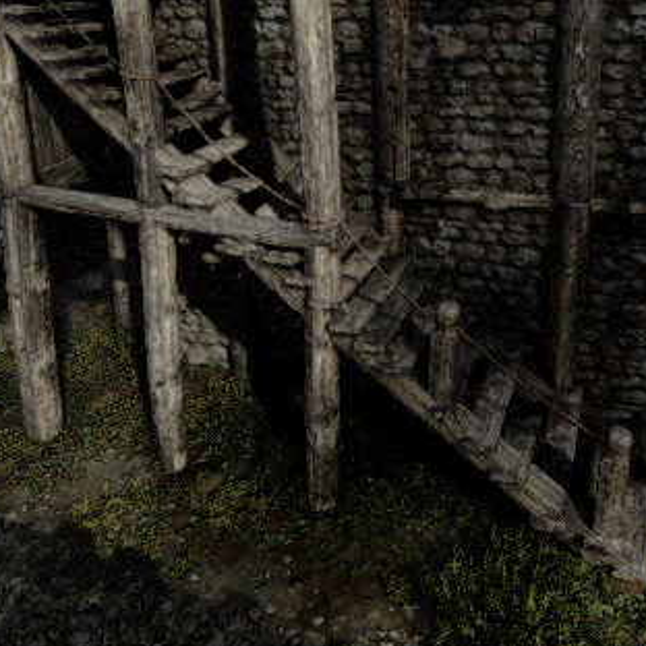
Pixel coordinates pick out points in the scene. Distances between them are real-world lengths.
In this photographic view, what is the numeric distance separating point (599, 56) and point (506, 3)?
1.30m

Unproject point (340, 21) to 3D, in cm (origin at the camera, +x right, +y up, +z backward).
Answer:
(24, 410, -840)

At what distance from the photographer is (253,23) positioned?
8.89 meters

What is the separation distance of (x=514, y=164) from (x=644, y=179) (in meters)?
1.57

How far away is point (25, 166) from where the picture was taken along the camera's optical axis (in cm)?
895

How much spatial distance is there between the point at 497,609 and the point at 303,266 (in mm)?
4175

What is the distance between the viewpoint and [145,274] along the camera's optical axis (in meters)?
8.69

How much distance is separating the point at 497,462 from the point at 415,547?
5.16ft

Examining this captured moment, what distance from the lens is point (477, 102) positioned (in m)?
8.24

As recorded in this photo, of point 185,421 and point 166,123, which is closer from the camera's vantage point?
point 166,123

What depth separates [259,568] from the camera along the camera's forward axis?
8.69 meters

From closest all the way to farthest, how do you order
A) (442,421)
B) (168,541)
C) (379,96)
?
(442,421) → (379,96) → (168,541)

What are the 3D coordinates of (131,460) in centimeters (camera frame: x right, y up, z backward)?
(-282, -192, -1046)

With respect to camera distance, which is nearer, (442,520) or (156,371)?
(442,520)

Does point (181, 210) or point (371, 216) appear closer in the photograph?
point (181, 210)

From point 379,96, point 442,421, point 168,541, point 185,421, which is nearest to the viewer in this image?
point 442,421

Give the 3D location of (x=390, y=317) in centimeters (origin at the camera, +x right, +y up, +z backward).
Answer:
(84, 12, -833)

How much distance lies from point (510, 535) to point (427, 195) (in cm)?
428

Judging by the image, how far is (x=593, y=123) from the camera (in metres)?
7.69

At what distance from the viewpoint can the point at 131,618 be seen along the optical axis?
330 inches

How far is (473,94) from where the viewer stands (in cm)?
821

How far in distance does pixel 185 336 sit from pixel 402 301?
15.8ft

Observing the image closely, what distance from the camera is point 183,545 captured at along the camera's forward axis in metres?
9.12
